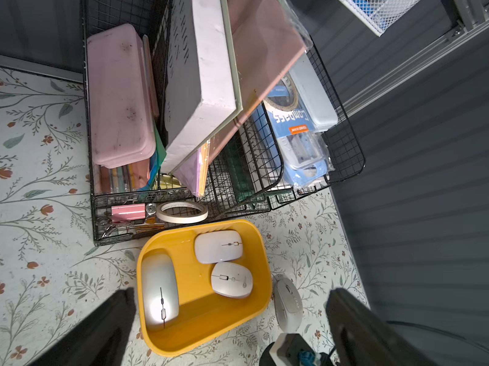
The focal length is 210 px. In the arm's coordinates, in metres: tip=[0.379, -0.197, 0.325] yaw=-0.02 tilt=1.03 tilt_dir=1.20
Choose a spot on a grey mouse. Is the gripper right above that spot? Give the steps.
Grey mouse: at (158, 271)
Going straight down, the gripper lands at: (137, 293)
Gap right in the image ≈ 0.029 m
Gap up in the image ≈ 0.031 m
Image right, in the arm's axes = (cos(yaw), sin(yaw)) = (cos(-0.02), sin(-0.02)) = (1.000, -0.020)
Image up, in the arm's axes = (-sin(yaw), cos(yaw)) = (0.020, 1.000)
Move = gap right × image right + gap up × image up = 0.029 × (1.000, -0.020) + 0.031 × (0.020, 1.000) = (0.030, 0.030) m
Target = tip + move = (0.379, -0.197) + (0.030, 0.030) = (0.409, -0.167) m
Length of the move = √(0.030² + 0.030²) = 0.042 m
Lined up (within 0.02 m)? 0.042 ≥ 0.02, so no
